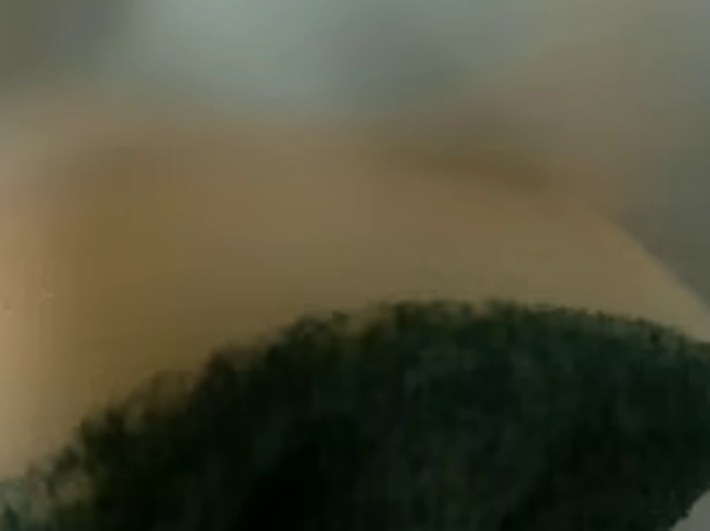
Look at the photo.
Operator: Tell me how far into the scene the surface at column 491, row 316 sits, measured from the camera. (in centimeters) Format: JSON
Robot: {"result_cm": 8.0}
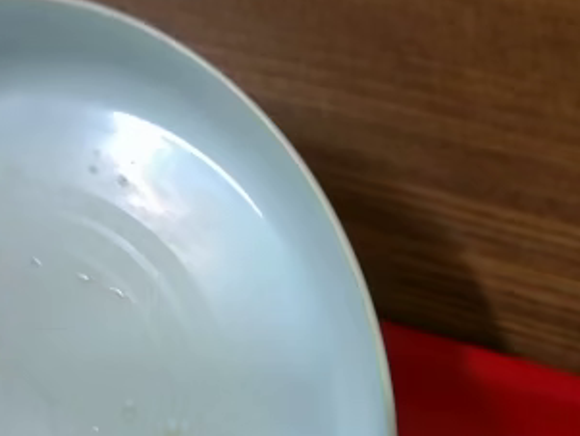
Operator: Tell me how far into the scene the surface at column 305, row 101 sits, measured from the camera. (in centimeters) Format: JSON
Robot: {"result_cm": 16.4}
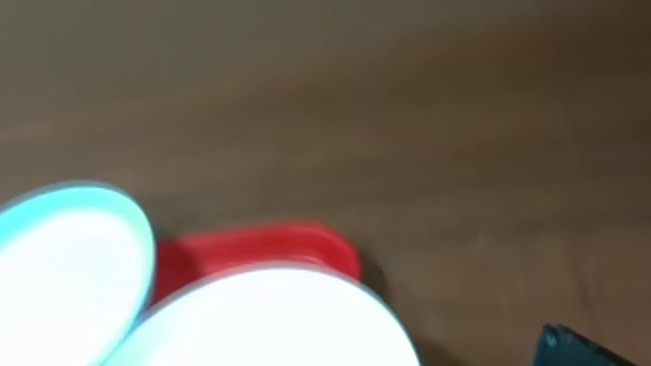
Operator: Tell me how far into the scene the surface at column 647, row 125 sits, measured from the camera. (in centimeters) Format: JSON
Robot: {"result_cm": 44.3}
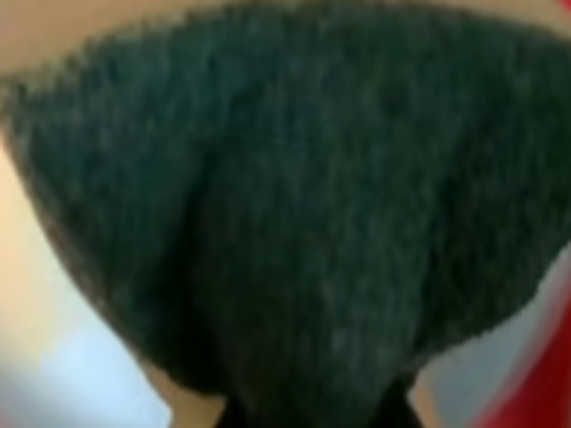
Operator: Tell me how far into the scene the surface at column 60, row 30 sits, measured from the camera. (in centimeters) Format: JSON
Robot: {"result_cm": 7.8}
